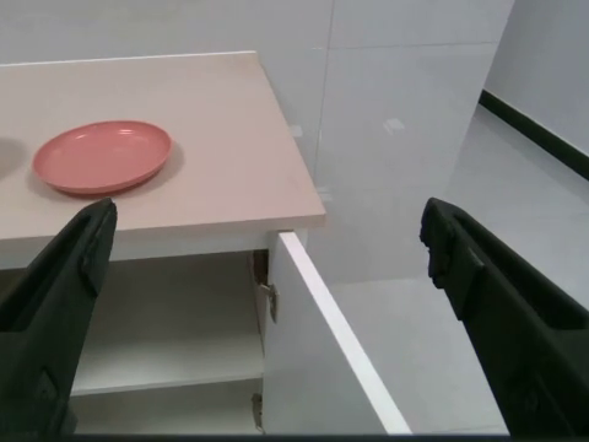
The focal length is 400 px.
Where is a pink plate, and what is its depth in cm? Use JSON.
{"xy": [107, 155], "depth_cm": 52.3}
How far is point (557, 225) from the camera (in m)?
1.363
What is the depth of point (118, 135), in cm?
54.8
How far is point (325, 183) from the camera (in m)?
1.132
